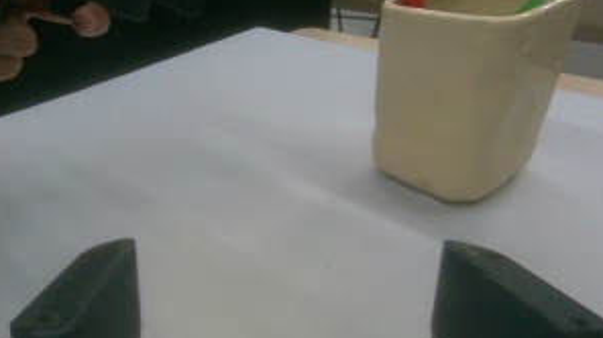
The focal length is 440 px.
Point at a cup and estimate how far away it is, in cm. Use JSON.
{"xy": [473, 53], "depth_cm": 21.8}
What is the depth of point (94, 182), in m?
0.35
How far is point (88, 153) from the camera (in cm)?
38.8
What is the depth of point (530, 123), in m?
0.26
